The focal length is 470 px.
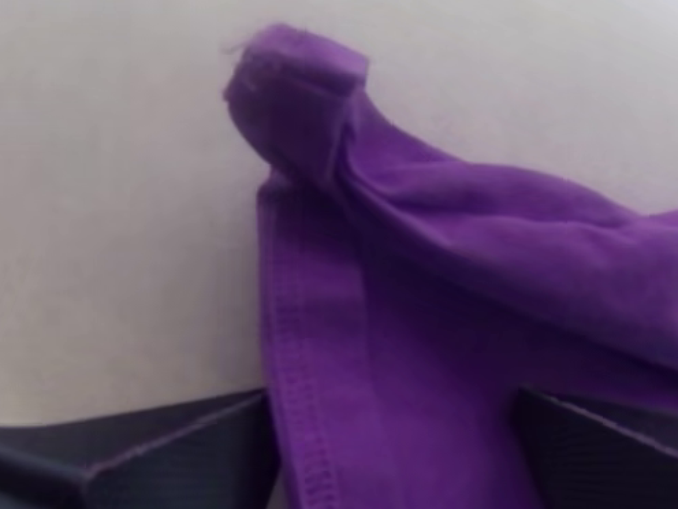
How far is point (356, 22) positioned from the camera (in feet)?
0.46

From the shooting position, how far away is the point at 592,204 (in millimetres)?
115

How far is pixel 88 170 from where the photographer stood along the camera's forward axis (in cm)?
12.4

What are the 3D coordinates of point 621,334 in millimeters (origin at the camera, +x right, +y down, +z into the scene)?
(73, 21, 106)

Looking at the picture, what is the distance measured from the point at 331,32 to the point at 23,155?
10.5 cm

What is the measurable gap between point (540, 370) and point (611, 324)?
2.2 cm

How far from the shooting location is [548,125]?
0.14m

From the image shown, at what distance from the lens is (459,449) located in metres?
0.10

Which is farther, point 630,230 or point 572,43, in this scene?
point 572,43

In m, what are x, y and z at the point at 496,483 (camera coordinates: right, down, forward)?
(0.036, 0.054, 0.097)

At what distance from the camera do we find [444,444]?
99 mm

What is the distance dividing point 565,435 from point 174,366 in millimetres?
94

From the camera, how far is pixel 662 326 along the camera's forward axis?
10.4 centimetres

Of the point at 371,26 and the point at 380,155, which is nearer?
the point at 380,155

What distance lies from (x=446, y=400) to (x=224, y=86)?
0.11 metres

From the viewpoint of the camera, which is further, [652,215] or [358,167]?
[652,215]

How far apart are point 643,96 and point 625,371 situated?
0.11 m

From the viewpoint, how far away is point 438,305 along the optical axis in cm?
11.0

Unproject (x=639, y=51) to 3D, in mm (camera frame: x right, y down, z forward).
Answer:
(122, -88, 156)

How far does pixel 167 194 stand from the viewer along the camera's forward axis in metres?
0.12

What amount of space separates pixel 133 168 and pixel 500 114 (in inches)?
4.45
